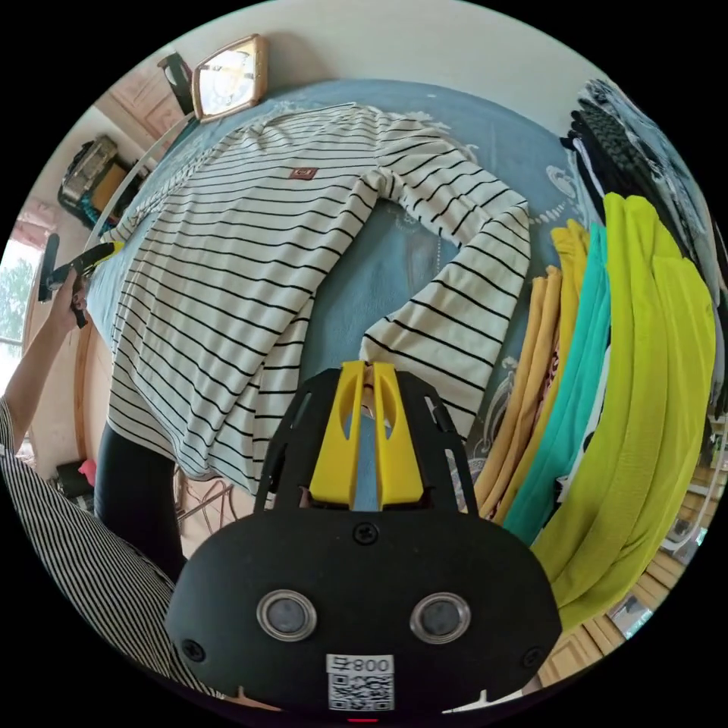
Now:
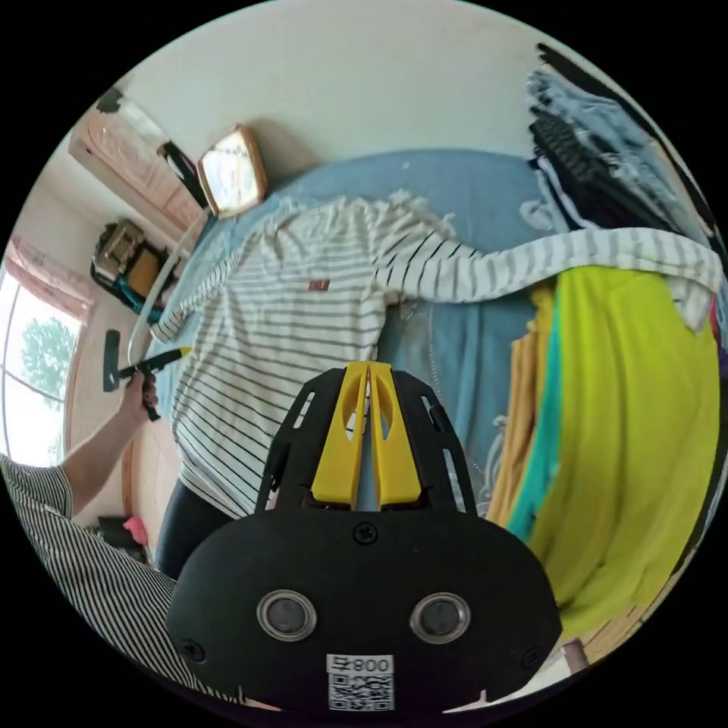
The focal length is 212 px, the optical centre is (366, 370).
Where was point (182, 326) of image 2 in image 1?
[134, 230]
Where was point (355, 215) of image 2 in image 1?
[364, 118]
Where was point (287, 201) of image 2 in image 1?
[283, 104]
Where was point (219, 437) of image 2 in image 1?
[151, 355]
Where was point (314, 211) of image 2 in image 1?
[314, 112]
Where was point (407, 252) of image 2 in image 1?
[419, 158]
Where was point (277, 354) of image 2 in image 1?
[238, 247]
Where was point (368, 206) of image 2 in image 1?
[381, 113]
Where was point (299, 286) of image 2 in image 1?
[279, 174]
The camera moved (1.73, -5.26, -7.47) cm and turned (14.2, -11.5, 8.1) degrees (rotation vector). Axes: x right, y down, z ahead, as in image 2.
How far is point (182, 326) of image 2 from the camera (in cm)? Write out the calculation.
Match in image 1: (134, 230)
Lens distortion: too large to triangulate
Estimated depth ≈ 59.7 cm
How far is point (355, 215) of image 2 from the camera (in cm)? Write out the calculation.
Match in image 1: (364, 118)
Lens distortion: too large to triangulate
Estimated depth ≈ 42.6 cm
